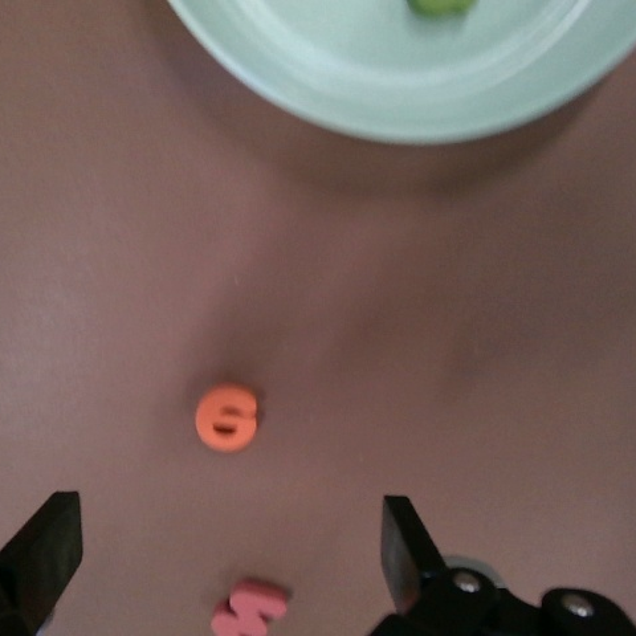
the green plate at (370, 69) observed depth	19 cm
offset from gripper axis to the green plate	5 cm right and 15 cm up
